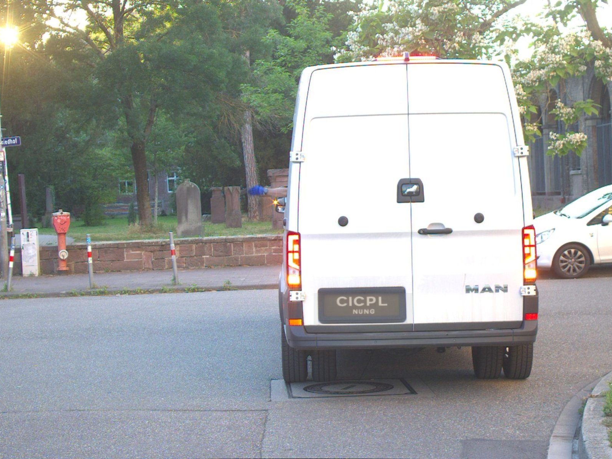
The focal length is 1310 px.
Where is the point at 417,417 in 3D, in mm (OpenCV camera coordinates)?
(794, 1319, 9292)

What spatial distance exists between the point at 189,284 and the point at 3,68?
69.1 feet

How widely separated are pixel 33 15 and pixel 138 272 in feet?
72.9

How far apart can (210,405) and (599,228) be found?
44.3 ft

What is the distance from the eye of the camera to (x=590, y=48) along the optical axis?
2285cm

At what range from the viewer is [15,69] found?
4175 centimetres

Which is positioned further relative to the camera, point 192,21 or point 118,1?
point 118,1

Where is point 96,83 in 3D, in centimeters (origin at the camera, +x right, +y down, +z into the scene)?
(-675, -467, 4216)

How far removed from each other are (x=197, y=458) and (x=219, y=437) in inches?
29.3

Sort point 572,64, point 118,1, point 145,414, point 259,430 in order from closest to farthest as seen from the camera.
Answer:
1. point 259,430
2. point 145,414
3. point 572,64
4. point 118,1

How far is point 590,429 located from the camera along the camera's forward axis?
882cm

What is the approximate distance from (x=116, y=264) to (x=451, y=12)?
27.6 ft

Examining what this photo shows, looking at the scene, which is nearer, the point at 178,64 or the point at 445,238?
the point at 445,238

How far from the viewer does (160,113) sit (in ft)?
162

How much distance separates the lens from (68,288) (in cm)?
2336

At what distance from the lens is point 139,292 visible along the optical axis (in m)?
22.8

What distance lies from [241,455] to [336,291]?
1.98 meters

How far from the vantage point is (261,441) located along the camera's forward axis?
8.42m

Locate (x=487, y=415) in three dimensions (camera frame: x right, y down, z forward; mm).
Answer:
(1281, 1307, 9266)

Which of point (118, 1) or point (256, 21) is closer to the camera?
point (256, 21)

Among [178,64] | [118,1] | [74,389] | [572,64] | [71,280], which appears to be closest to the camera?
[74,389]

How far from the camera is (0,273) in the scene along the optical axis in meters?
26.5

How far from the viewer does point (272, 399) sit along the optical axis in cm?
1013
